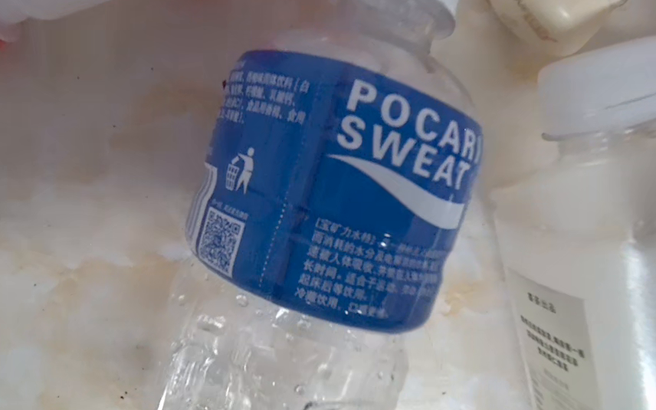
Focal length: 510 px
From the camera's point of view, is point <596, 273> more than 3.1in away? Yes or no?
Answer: yes
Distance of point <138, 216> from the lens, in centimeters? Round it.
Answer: roughly 15cm
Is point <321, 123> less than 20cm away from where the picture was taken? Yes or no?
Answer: yes
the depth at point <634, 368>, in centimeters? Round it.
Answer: roughly 13cm
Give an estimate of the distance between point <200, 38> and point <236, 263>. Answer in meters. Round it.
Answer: roughly 0.08m
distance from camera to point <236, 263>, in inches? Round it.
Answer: roughly 4in
